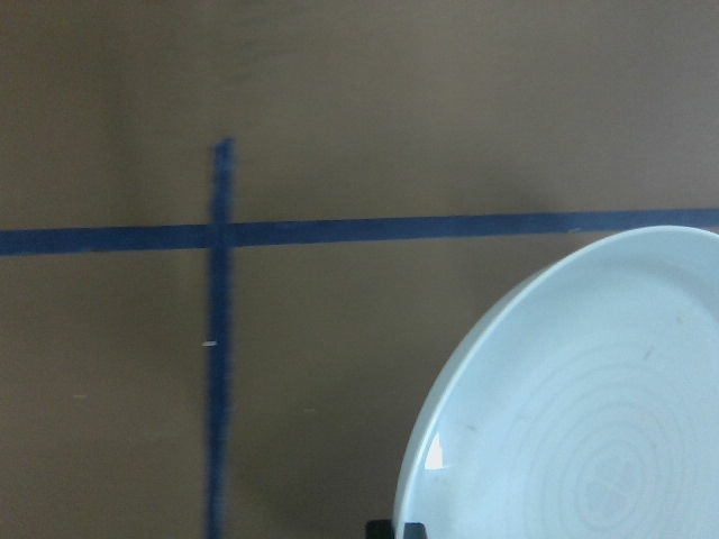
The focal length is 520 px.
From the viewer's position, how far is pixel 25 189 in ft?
0.64

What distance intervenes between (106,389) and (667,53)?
29.2 centimetres

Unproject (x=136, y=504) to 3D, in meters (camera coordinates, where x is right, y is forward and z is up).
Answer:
(-0.089, 0.207, -0.092)

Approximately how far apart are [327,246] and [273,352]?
4.9cm

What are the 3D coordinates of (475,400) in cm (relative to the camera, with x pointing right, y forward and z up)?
(3.9, 17.7, -4.3)

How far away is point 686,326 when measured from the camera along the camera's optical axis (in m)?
0.20

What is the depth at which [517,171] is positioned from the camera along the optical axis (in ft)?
0.76

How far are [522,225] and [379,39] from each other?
10.2cm

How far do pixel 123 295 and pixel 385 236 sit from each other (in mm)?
108

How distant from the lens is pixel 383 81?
8.61 inches

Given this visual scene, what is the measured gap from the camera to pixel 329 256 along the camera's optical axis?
21.8cm

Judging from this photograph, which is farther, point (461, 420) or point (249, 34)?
point (249, 34)

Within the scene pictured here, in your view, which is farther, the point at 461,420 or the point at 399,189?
the point at 399,189

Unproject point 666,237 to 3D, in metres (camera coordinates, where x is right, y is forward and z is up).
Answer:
(0.106, 0.179, 0.012)

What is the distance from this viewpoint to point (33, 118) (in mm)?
195

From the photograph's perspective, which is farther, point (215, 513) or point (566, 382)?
point (215, 513)

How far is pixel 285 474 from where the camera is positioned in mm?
219

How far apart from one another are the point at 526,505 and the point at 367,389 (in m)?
0.07

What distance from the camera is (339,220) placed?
21.9cm

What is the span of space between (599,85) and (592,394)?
0.14 metres

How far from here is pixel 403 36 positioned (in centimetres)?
21.9
